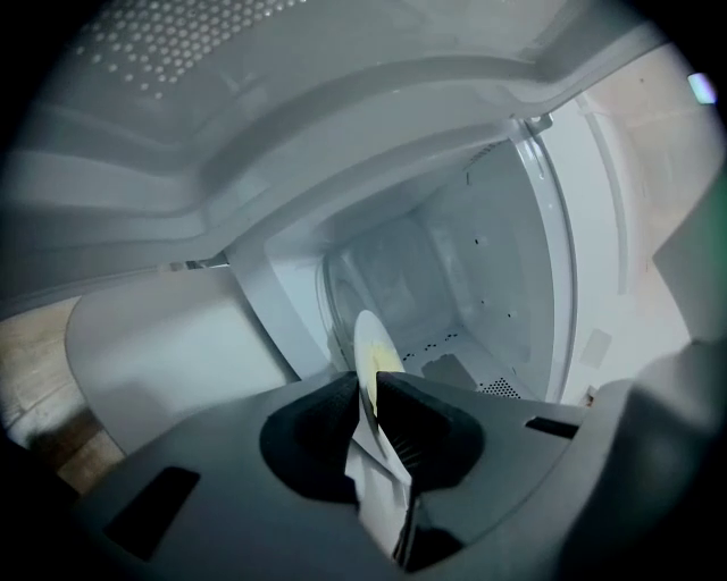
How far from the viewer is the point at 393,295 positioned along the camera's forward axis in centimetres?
35.9

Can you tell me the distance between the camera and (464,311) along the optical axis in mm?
319

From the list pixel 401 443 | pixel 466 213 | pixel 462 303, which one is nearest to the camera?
pixel 401 443

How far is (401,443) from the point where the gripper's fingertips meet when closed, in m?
0.049

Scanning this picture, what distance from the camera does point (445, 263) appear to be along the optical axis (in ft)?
1.039

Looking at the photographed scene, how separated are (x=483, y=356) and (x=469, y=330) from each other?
73mm

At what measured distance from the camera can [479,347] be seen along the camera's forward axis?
10.67 inches

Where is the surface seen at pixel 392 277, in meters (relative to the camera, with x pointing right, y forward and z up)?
(0.057, 0.350, 0.025)

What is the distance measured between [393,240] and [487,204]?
7.58 inches

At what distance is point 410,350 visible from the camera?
14.31 inches

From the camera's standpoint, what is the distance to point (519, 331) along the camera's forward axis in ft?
0.589

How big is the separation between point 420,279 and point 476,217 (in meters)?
0.179

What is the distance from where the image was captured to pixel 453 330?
34.9 centimetres

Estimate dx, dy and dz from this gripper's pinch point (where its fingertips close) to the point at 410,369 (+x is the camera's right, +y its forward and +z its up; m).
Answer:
(0.082, 0.204, -0.105)

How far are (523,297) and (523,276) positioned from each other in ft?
0.092

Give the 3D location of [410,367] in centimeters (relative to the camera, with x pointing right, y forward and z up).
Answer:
(9.2, 32.0, -15.6)

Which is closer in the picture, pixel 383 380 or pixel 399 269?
pixel 383 380

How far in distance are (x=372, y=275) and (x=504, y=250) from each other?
0.776 feet

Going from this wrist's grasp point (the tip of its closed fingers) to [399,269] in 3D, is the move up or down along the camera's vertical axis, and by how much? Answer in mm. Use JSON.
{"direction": "up", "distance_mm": 94}

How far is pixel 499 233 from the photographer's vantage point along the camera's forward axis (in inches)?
6.41

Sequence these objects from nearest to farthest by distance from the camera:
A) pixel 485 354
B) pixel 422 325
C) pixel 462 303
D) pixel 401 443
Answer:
pixel 401 443 < pixel 485 354 < pixel 462 303 < pixel 422 325

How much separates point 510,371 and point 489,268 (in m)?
0.160

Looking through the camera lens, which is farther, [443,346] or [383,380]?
[443,346]

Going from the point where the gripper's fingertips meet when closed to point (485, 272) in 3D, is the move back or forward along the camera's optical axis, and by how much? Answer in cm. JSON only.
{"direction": "forward", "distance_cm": 10.6}

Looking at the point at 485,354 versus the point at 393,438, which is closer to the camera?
the point at 393,438

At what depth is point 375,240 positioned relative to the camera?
1.095ft

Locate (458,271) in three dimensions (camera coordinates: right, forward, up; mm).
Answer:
(170, 289, 32)
